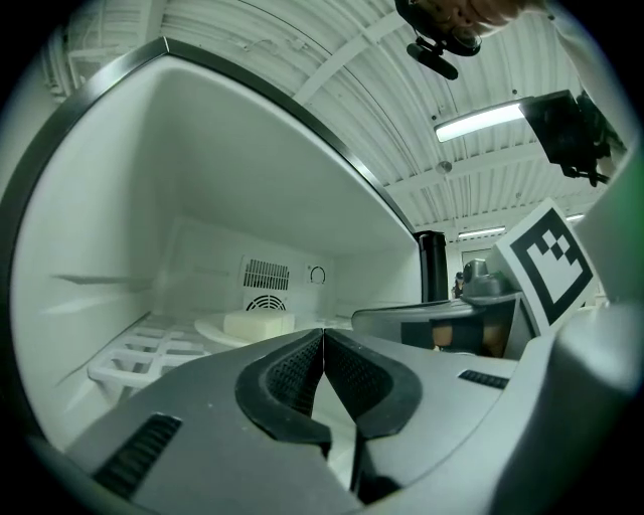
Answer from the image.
lens-to-point (392, 148) distance ... 7 ft.
farther-by point (413, 211) vs point (448, 200) ... 3 ft.
camera-to-point (439, 197) distance ... 11 ft.
nearest pick (point (335, 298), point (429, 325)) ... Point (429, 325).
Euclidean point (335, 298)–point (439, 332) ... 1 ft.
